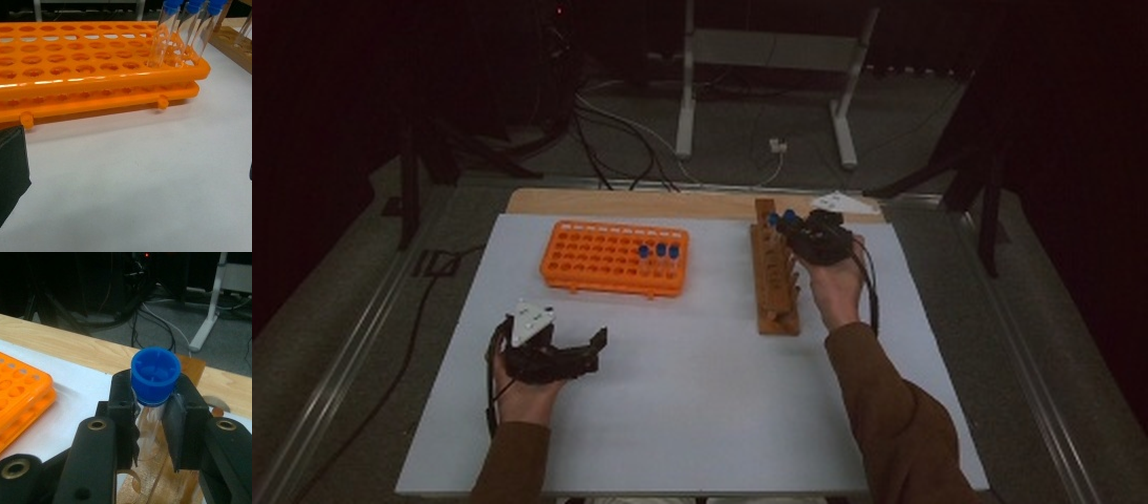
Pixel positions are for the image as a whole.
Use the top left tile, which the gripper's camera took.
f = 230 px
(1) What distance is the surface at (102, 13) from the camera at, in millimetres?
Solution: approx. 2087 millimetres
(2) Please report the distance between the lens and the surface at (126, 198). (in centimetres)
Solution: approx. 17.5 centimetres
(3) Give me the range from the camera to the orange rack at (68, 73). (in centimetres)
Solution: approx. 20.4 centimetres
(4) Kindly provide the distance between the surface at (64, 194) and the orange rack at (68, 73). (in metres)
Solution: approx. 0.105 metres
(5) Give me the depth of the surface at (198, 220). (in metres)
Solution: approx. 0.171 metres
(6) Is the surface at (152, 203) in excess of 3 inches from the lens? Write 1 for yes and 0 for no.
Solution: 1
